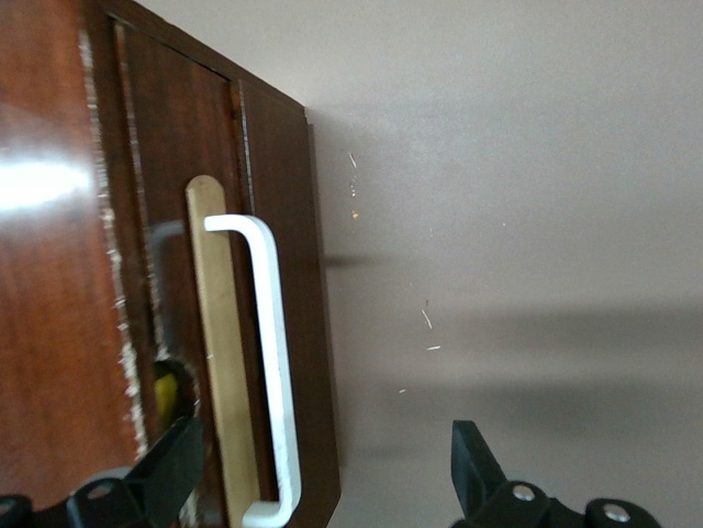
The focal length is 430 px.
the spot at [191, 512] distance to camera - 186 millimeters
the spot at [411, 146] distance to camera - 333 millimeters
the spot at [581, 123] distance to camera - 298 millimeters
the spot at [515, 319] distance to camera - 327 millimeters
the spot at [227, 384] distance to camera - 216 millimeters
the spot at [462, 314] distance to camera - 338 millimeters
